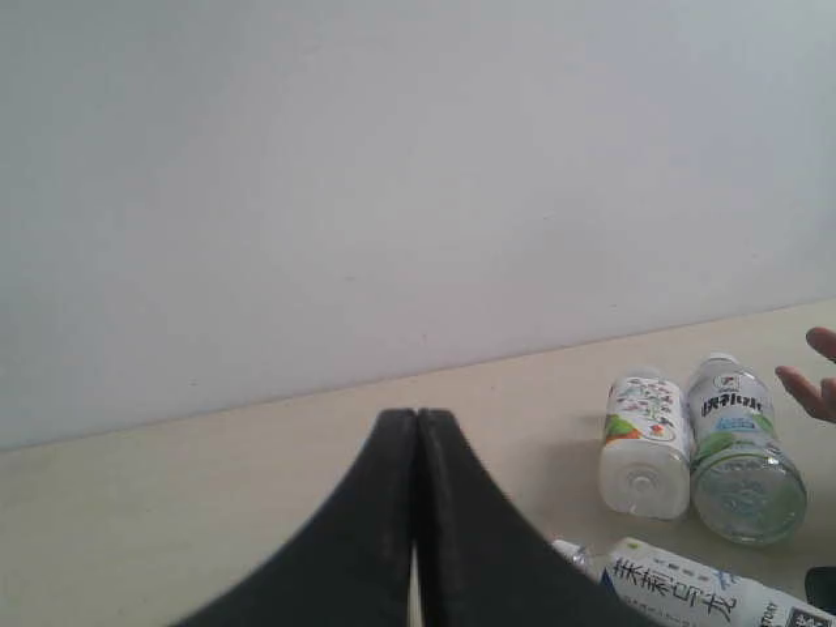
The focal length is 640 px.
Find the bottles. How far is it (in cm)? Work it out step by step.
Location: (647, 446)
Opposite edges: (605, 443), (689, 447)
Size in the image = √((689 - 605)² + (447 - 443)²) = 84 px
Real size ≈ 5.9 cm
Depth = focal length · real size / size in the image = 640 · 5.9 / 84 = 45.0 cm
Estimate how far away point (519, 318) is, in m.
0.776
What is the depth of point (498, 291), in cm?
75.5
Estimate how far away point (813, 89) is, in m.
0.780
